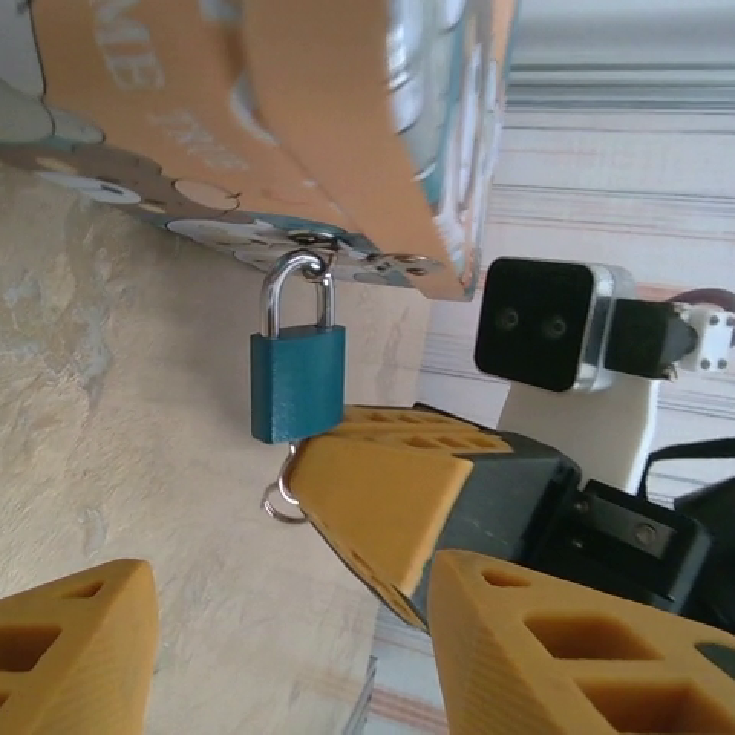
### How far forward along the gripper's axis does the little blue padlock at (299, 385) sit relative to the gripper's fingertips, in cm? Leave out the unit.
4.9

